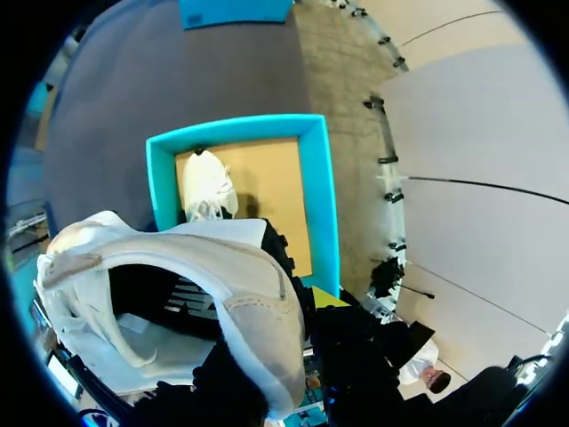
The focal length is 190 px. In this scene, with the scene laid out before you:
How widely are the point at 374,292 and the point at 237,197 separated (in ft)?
5.61

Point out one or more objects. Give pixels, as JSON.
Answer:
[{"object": "shoe", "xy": [223, 275]}]

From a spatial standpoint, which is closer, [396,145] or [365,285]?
[396,145]

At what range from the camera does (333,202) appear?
1.053 feet

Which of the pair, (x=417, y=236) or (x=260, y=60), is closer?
(x=260, y=60)

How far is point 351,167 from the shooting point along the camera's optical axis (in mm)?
1359

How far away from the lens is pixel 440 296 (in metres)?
1.17

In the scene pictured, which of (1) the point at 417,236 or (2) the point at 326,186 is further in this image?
(1) the point at 417,236

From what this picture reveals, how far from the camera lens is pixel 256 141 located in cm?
38.7

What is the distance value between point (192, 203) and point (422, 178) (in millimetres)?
1459

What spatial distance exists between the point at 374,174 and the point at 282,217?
1267 millimetres

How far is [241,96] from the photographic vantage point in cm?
35.7

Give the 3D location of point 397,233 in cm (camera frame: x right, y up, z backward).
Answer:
(99.2, -14.4, -165.9)

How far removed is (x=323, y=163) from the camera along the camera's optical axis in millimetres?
321

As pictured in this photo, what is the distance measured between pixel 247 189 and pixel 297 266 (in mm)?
230

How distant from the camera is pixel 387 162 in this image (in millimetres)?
1364

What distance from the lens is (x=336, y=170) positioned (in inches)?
52.08

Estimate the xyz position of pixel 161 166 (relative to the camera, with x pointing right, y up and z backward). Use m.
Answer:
(-0.239, 0.092, -0.257)
